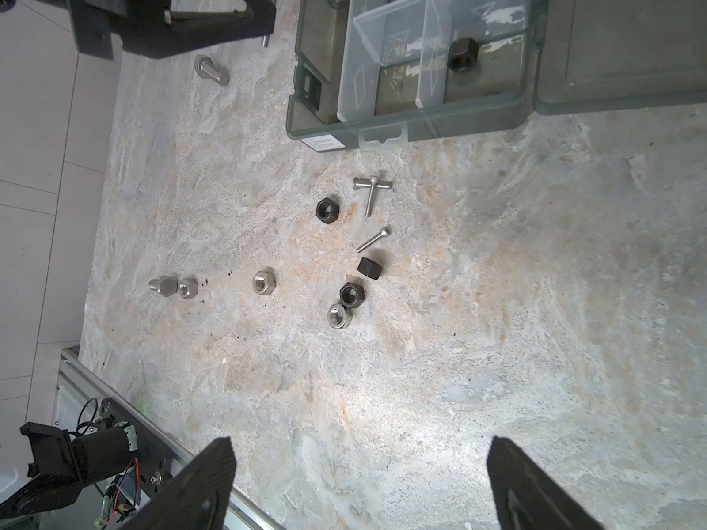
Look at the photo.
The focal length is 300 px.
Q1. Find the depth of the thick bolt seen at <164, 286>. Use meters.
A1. about 0.430 m

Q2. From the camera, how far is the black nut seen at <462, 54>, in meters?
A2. about 0.236 m

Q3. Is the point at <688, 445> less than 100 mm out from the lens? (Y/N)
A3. N

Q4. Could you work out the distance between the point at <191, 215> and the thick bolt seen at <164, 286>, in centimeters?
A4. about 10.2 cm

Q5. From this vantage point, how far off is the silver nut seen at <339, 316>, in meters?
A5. about 0.292 m

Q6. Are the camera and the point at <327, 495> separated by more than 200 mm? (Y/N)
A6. Y

